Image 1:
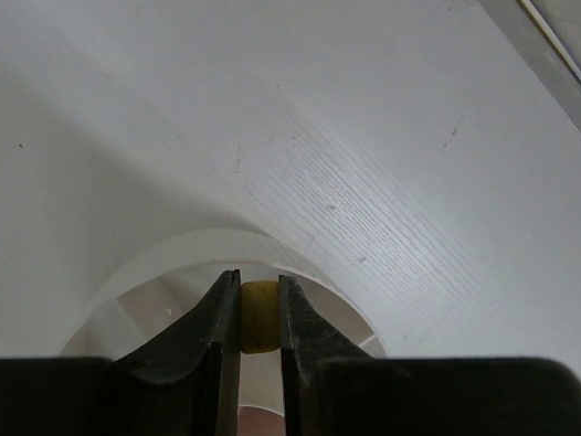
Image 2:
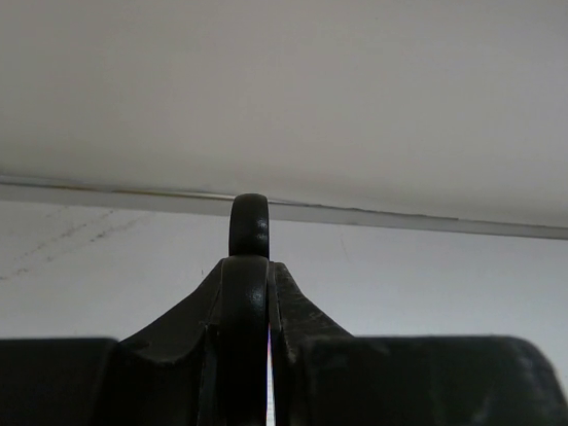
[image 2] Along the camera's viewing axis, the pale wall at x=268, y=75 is 12.0 in out.
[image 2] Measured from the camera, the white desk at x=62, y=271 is 12.9 in away.
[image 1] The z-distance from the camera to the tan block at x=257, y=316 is 5.1 in.
